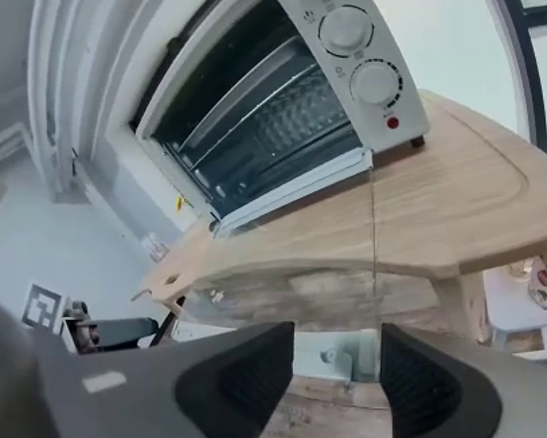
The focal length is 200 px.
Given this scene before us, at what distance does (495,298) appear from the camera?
0.671 feet

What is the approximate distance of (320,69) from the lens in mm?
198

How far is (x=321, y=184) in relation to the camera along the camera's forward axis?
246 mm

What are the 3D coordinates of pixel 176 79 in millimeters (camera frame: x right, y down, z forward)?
(-149, -193, 264)

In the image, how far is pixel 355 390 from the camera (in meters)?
0.599

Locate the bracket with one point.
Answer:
[340, 355]

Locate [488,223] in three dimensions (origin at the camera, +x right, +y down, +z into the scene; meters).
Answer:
(0.124, 0.002, 0.075)

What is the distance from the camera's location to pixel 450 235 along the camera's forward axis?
92 millimetres

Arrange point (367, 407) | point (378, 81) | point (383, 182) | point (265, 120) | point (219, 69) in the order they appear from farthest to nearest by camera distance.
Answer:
point (367, 407) → point (265, 120) → point (219, 69) → point (383, 182) → point (378, 81)

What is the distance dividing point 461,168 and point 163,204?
201.3 centimetres

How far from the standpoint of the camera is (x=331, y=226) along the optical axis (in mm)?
197

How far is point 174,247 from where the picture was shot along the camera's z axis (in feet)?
3.251

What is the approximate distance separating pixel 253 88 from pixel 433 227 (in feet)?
0.928

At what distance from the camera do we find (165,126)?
1.169 ft

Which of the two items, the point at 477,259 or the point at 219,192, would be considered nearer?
the point at 477,259

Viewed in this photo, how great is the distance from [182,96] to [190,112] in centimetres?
3.2

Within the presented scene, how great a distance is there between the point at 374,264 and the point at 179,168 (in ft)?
1.275

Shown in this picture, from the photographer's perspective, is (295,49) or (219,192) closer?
(295,49)
